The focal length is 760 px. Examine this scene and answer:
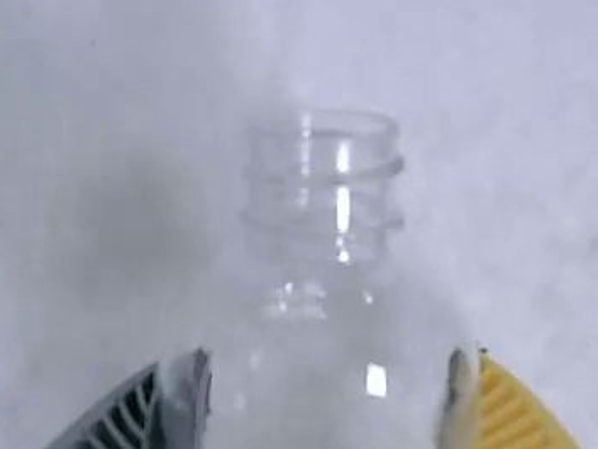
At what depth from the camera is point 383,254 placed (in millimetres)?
128

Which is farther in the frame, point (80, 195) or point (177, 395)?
point (80, 195)

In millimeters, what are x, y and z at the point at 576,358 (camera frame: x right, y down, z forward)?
(51, 24, 139)

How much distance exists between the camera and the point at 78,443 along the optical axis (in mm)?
100

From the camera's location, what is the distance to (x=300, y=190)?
0.413ft

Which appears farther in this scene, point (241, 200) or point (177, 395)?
point (241, 200)

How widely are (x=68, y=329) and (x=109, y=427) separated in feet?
0.123

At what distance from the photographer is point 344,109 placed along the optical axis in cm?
13.2

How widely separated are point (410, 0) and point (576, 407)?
0.259 feet

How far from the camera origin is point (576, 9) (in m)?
0.131

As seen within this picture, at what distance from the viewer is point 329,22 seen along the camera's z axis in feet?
0.426

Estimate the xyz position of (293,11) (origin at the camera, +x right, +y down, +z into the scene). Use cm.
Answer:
(-0.1, -3.6, 13.0)

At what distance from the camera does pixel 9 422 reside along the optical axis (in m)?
0.139

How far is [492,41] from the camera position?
0.430ft

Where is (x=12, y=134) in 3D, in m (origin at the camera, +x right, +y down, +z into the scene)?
(-0.049, -0.015, 0.132)

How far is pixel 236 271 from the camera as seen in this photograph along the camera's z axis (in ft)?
0.418

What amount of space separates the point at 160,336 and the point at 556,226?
0.241ft

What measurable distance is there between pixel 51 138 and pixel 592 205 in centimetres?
9.5

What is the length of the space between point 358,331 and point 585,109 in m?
0.055

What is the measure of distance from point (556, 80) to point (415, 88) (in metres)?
0.024

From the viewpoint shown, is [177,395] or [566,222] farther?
[566,222]
